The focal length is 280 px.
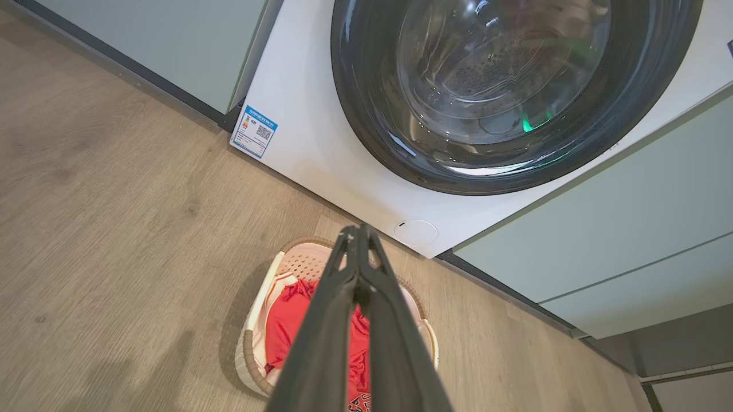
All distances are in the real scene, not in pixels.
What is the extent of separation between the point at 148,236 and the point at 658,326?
161.5 centimetres

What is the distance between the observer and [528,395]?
783 millimetres

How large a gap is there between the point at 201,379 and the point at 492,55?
2.135 ft

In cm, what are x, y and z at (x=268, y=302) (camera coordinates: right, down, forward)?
(-15.6, 16.9, 44.9)

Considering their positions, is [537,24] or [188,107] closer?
[537,24]

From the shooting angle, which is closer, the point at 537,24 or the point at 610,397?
the point at 537,24

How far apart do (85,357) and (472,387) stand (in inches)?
29.83

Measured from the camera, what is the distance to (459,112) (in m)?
0.49

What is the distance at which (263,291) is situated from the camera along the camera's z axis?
1.157 ft

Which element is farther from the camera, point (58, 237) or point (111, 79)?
point (111, 79)

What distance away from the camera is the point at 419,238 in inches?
29.26

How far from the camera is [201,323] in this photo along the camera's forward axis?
0.43 metres

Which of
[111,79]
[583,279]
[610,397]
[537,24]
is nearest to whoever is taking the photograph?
[537,24]

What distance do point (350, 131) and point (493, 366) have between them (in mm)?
744

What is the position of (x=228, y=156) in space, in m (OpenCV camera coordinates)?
(-0.310, -0.095, 0.634)

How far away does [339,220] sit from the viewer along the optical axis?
0.72 metres

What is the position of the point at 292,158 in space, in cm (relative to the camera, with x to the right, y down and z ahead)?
(-15.8, -8.6, 61.2)

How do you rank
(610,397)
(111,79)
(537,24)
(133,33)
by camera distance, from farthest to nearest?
1. (610,397)
2. (111,79)
3. (133,33)
4. (537,24)

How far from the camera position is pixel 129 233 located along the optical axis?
446 millimetres

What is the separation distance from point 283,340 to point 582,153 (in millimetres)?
569

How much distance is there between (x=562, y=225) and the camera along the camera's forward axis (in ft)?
2.15

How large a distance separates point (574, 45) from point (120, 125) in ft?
2.62

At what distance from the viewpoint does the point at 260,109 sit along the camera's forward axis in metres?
0.54
